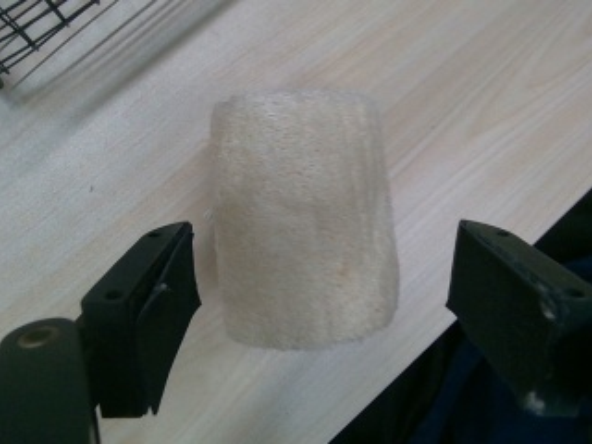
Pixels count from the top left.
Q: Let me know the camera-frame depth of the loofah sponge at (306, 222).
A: 4.6 in
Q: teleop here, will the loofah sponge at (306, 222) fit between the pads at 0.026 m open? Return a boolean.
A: false
